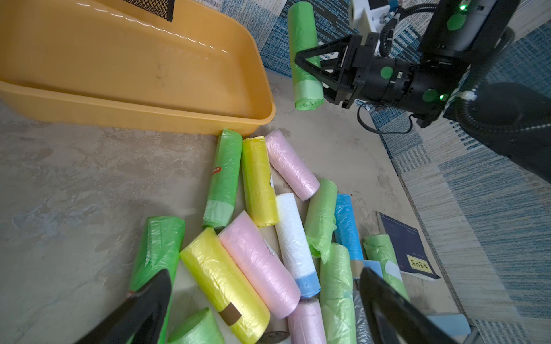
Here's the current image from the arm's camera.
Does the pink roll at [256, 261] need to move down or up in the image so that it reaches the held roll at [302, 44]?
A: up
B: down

A

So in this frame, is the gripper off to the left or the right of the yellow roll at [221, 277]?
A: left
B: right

B

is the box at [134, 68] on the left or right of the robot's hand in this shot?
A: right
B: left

B

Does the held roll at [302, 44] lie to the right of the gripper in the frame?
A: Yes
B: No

A

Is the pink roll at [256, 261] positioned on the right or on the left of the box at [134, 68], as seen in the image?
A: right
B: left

A

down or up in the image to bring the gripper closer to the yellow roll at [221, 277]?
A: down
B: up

A

